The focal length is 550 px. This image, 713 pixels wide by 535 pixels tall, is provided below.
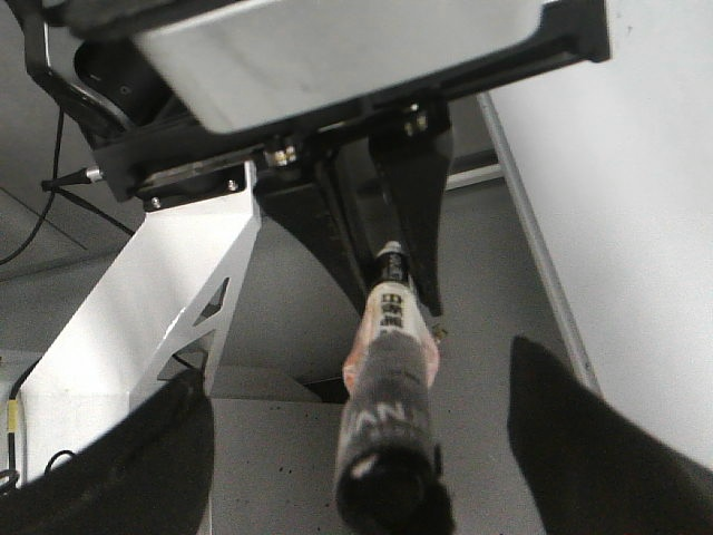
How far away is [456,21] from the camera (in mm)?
87

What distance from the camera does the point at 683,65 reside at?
36.7 centimetres

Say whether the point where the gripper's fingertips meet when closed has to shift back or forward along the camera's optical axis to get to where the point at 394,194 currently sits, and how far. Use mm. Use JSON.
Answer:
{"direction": "forward", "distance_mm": 55}

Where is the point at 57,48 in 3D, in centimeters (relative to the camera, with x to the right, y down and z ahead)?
(-19.3, -13.5, 36.2)

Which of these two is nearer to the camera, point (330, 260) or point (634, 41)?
point (330, 260)

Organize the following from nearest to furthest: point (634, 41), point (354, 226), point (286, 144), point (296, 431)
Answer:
point (286, 144), point (354, 226), point (634, 41), point (296, 431)

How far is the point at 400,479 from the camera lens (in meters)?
0.092

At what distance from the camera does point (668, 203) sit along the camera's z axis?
0.374 m

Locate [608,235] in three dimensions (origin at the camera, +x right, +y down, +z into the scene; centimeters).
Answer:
(19.5, -1.4, 42.1)

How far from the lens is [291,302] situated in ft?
4.187

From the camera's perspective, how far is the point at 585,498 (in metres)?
0.082

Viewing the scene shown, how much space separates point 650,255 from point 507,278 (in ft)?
2.604

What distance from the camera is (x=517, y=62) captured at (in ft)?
0.542

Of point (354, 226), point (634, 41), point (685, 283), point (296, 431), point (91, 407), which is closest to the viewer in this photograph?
point (354, 226)

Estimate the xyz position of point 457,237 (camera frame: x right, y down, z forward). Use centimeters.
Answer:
(23.7, -3.8, 124.5)

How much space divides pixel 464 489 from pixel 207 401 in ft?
3.344

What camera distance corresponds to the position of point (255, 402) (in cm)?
67.3

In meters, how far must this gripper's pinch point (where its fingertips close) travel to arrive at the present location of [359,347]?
0.036

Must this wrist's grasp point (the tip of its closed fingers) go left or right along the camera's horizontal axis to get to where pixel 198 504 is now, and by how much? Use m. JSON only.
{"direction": "left", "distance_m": 0.032}

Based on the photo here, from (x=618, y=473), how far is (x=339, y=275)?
13.0 centimetres

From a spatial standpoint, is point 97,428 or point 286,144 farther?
point 97,428

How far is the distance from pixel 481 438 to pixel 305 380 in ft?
1.247

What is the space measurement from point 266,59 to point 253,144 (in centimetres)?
7.9

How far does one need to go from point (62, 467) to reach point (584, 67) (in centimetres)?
47.3

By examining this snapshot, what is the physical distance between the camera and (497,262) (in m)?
1.191

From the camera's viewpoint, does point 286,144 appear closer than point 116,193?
Yes

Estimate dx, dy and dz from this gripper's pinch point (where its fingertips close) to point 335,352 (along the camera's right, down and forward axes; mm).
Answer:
(-40, 182, 1078)
